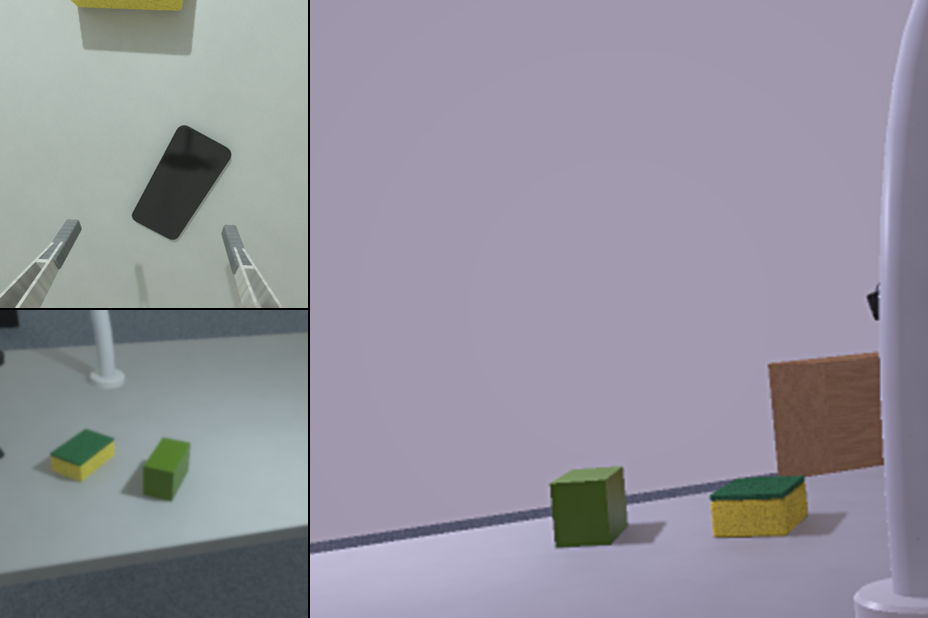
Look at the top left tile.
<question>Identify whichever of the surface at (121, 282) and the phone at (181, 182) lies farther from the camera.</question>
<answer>It's the surface at (121, 282).</answer>
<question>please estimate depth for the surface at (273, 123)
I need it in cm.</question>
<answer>About 16.4 centimetres from the camera.</answer>
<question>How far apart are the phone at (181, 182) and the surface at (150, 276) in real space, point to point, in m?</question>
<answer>Best guess: 0.164 metres.</answer>
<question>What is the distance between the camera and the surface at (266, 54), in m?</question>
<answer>Depth: 0.151 metres.</answer>
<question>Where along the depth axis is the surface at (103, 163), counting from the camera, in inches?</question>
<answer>It's about 8.6 inches away.</answer>
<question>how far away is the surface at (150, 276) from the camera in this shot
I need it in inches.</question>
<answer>Estimated at 9.8 inches.</answer>
